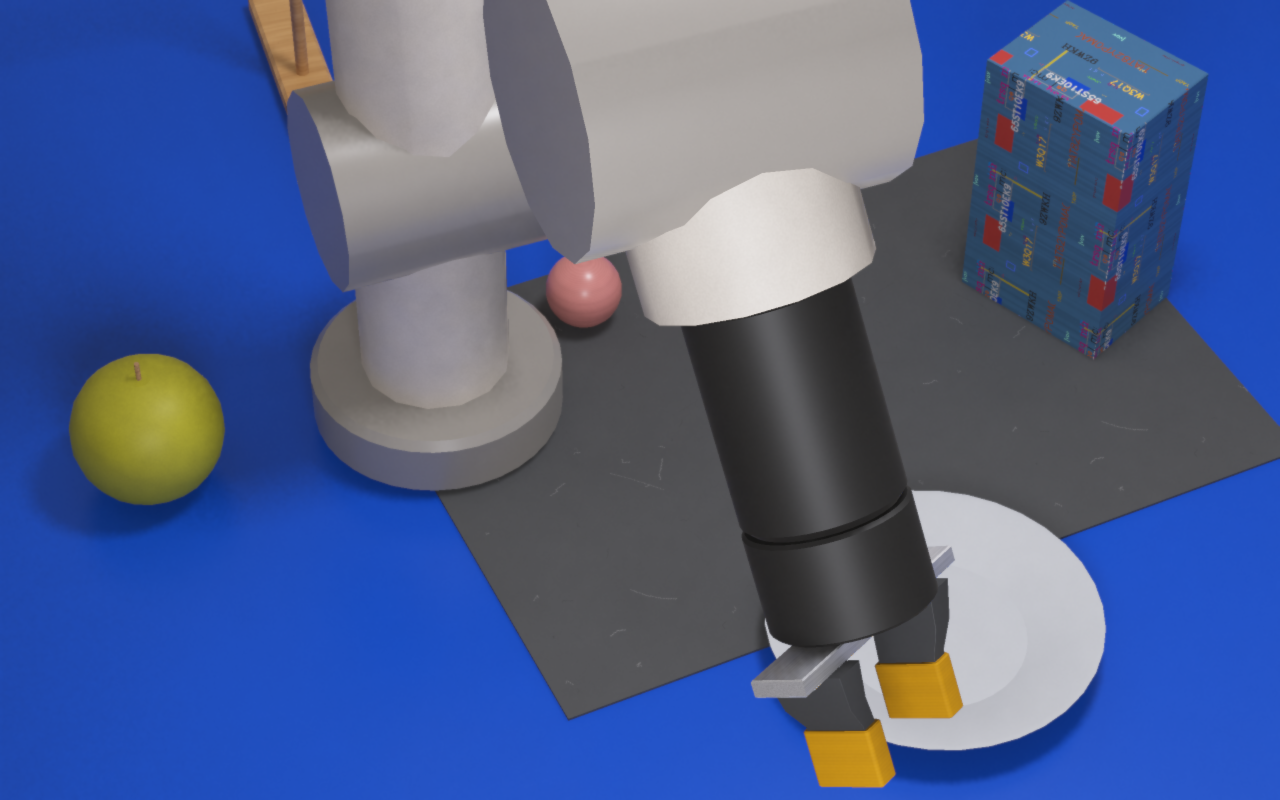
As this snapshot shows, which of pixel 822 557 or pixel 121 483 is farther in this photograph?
pixel 121 483

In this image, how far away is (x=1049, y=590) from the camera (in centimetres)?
138.6

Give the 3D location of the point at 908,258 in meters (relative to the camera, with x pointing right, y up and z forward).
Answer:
(0.145, 0.076, 1.568)

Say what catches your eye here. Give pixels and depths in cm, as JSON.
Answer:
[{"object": "box", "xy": [1081, 176], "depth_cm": 144.5}]

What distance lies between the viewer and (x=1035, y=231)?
1491 mm

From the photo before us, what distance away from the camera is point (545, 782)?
1.321m

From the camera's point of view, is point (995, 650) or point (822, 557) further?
point (995, 650)

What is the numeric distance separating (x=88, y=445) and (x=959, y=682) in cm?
43.2

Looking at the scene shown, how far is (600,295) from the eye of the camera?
1503 mm

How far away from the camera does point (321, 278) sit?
1557 millimetres

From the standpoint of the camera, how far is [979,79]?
1.679 m

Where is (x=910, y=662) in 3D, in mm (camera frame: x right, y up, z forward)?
(89, -86, 951)

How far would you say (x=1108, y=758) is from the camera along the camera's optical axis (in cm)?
133.2

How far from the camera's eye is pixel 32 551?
1418mm

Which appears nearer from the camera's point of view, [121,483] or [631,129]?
[631,129]

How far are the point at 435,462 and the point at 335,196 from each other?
0.547 feet

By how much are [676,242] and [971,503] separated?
0.582m

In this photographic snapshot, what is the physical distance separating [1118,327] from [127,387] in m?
0.511
